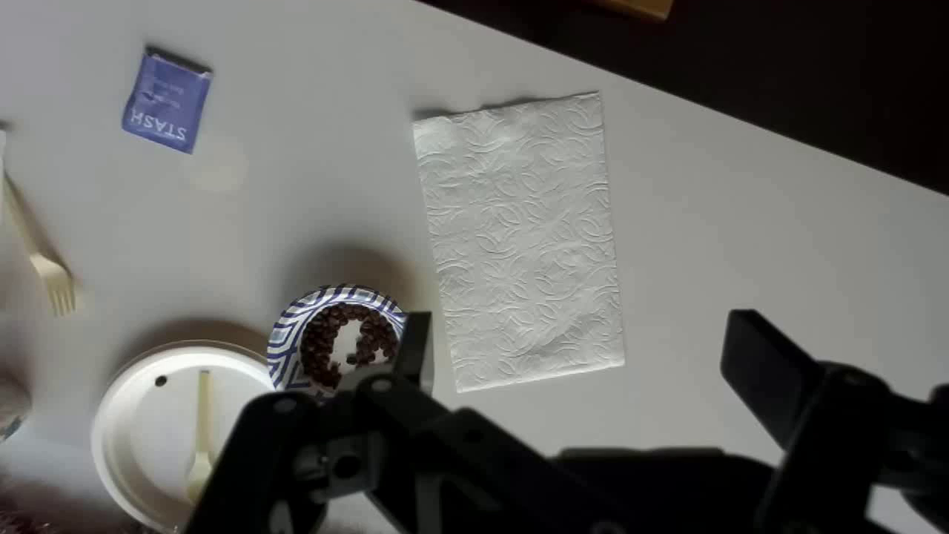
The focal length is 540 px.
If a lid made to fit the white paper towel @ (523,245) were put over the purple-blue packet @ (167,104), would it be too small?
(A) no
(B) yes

(A) no

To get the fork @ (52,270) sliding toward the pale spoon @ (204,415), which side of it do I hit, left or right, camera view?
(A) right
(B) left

(B) left

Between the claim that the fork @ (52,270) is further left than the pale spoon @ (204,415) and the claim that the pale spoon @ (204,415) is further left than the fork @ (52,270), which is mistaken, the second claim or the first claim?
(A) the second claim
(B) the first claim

(A) the second claim

